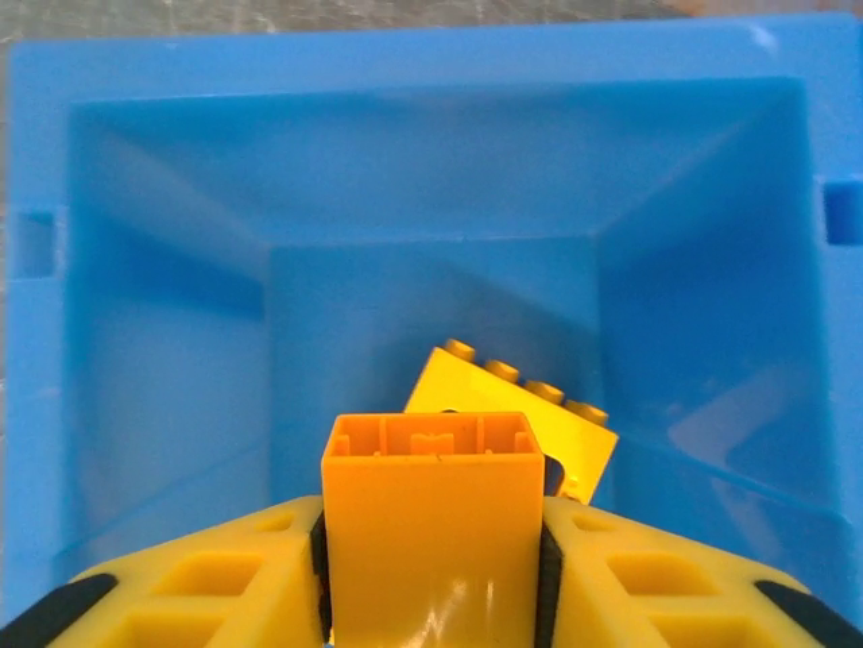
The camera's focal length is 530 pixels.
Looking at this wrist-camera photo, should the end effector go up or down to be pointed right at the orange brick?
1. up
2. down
1.
